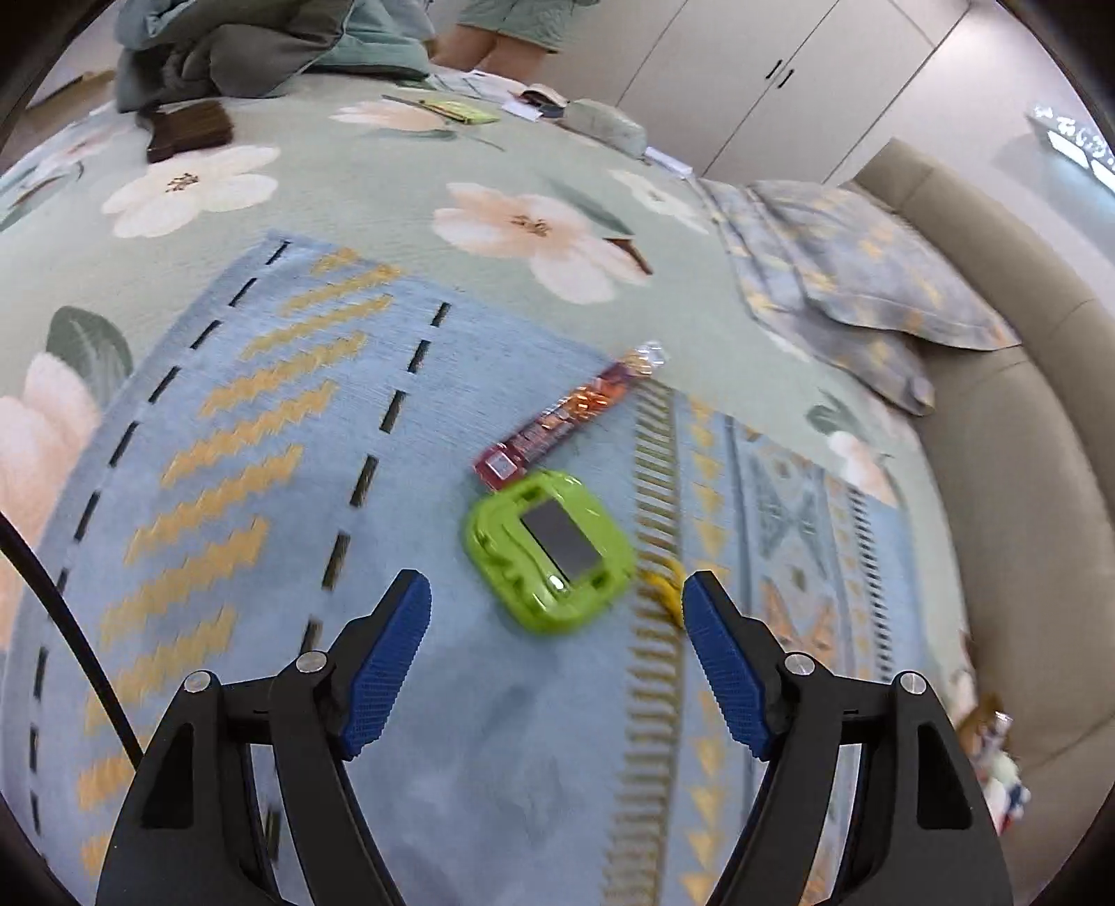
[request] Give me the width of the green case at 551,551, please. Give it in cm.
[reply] The green case at 551,551 is roughly 6.1 cm across.
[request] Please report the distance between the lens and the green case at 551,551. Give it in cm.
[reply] The z-distance from the camera to the green case at 551,551 is 17.5 cm.
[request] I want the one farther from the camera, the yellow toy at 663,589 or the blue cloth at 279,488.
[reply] Between the yellow toy at 663,589 and the blue cloth at 279,488, the more distant from the lens is the yellow toy.
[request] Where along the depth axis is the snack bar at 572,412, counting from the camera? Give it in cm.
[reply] The range from the camera to the snack bar at 572,412 is 22.4 cm.
